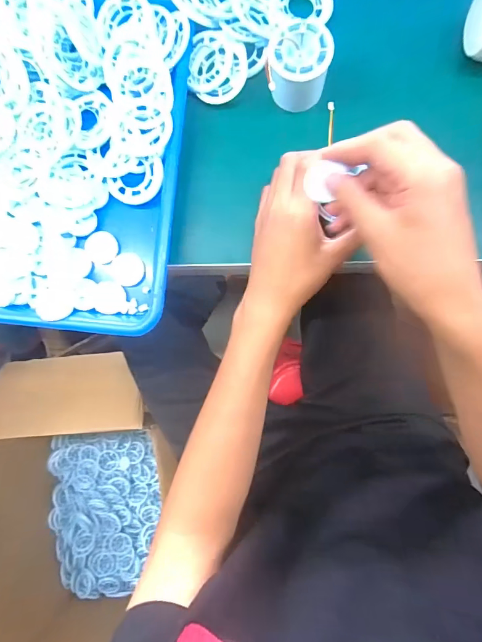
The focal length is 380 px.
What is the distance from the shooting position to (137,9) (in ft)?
1.18

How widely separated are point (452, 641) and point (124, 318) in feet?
1.11

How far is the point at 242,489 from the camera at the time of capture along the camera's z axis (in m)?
0.37

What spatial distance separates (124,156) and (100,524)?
94.9cm

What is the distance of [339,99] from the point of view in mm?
417

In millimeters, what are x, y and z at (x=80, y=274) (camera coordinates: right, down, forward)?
(-161, -47, 379)

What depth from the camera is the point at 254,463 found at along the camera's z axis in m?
0.37

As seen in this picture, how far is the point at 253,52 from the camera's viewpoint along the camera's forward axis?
37.4cm

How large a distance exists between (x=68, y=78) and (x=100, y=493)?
0.94 metres

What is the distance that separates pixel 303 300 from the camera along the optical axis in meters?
0.33

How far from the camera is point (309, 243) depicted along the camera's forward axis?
31.2 cm

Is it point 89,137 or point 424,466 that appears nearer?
point 89,137

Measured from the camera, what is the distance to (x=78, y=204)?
0.38 meters

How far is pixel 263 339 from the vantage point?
33.3 centimetres

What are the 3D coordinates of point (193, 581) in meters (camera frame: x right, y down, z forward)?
(-0.038, 0.208, 0.301)

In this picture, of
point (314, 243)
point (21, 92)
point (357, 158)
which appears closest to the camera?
point (357, 158)

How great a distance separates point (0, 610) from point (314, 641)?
2.773 ft

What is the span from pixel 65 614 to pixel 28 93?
1086 millimetres

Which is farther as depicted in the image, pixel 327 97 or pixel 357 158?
pixel 327 97

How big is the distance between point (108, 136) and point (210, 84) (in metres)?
0.11

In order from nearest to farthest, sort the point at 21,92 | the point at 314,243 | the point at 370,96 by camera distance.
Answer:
the point at 314,243, the point at 21,92, the point at 370,96

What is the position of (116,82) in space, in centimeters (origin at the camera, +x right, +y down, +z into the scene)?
(-11.9, -22.9, 36.2)
